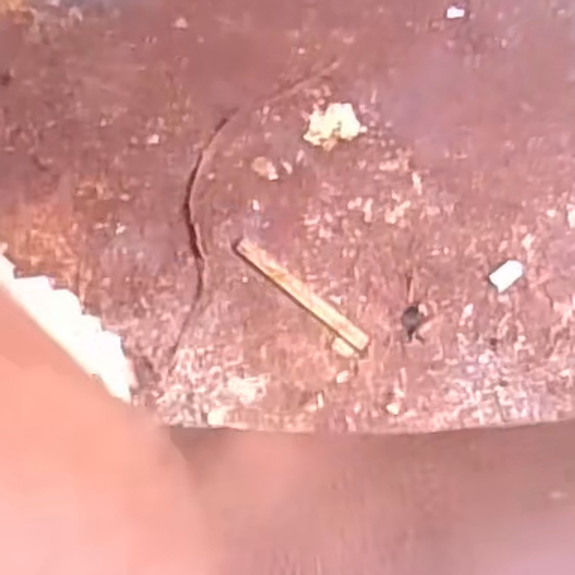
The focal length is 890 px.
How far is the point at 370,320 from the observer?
1.320m

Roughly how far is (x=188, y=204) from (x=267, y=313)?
20.6 centimetres

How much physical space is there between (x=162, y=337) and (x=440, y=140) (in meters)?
0.515

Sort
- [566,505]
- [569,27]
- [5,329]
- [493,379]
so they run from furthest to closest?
[569,27] > [493,379] > [566,505] > [5,329]

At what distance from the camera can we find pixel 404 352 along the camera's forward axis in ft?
4.302

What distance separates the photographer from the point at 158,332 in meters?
1.320

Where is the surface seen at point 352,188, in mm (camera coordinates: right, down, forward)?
(98, -151, 1358)

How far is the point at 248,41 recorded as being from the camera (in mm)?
1453

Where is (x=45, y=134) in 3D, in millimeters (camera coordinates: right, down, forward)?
(-372, -236, 1383)

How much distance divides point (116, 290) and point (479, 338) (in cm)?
54.3

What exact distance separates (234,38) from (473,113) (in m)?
0.404

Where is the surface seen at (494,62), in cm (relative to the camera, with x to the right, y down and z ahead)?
(32.5, -35.3, 140.1)

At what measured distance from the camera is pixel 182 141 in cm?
137.4

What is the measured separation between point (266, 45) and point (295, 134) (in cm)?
16.9

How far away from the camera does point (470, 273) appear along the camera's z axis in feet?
4.345

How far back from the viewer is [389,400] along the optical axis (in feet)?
4.231

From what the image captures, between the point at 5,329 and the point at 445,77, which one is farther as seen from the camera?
the point at 445,77

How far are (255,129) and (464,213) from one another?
343 mm

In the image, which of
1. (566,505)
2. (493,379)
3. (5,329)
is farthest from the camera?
(493,379)

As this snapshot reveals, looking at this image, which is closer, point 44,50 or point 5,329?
point 5,329

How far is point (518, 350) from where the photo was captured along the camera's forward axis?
1.301 metres

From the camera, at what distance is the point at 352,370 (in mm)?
1301

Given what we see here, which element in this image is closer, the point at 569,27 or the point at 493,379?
the point at 493,379
